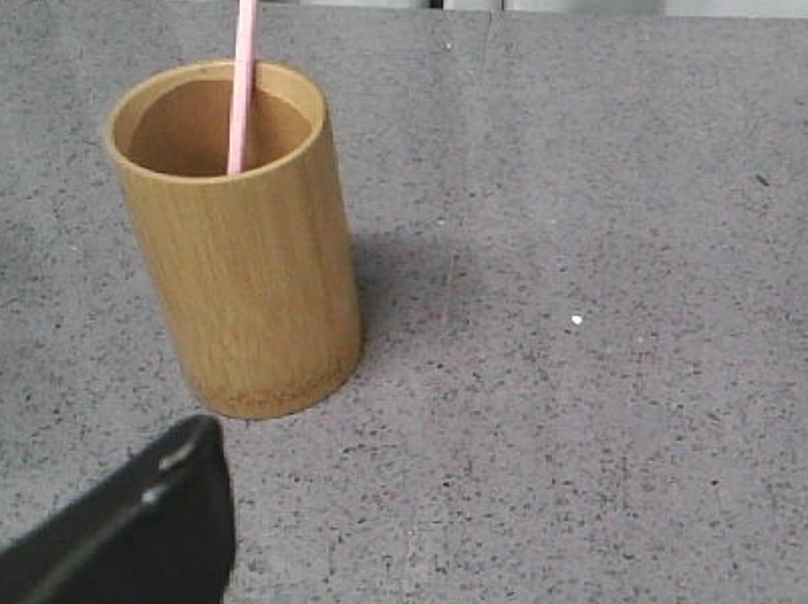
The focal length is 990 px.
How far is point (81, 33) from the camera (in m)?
0.660
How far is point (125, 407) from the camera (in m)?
0.422
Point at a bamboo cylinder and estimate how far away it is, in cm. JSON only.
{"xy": [244, 252], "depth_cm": 35.5}
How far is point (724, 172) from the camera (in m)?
0.561
